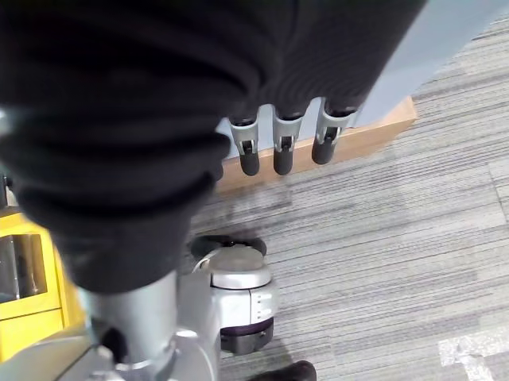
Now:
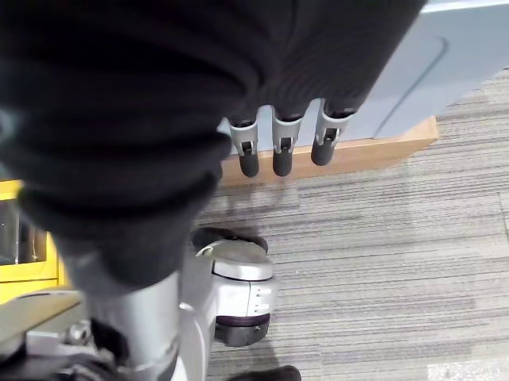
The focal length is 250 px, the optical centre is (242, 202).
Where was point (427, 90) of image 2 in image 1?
[392, 78]
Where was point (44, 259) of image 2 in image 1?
[45, 291]
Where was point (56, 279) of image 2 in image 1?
[60, 309]
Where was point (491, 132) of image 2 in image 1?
[471, 104]
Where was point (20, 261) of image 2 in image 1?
[21, 296]
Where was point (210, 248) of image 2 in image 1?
[207, 259]
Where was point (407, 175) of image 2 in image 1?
[394, 157]
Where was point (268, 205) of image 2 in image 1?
[263, 206]
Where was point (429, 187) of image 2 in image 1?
[416, 167]
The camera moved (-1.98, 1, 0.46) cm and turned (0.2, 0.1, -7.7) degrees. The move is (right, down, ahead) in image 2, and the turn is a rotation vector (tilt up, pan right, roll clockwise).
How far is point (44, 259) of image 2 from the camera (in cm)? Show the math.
Same point in image 1: (45, 291)
Lens distortion: small
With the camera's turn undone = (45, 291) rotated by (-0.2, -0.1, 7.7) degrees = (34, 265)
Disparity in x = 34 - 44 = -10 px
Pixels from centre = 34 - 242 = -208 px
Depth = (focal length * move right - pixels from centre * move ahead) / disparity = (250 * (-1.98) - (-208) * 0.46) / (-10) = (-495 - (-95.68)) / (-10) = -399.32 / (-10) = 39.9 cm
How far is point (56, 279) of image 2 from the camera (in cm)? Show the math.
Same point in image 1: (60, 309)
Lens distortion: small
With the camera's turn undone = (60, 309) rotated by (-0.2, -0.1, 7.7) degrees = (46, 285)
Disparity in x = 46 - 56 = -10 px
Pixels from centre = 46 - 242 = -196 px
Depth = (focal length * move right - pixels from centre * move ahead) / disparity = (250 * (-1.98) - (-196) * 0.46) / (-10) = (-495 - (-90.16)) / (-10) = -404.84 / (-10) = 40.5 cm
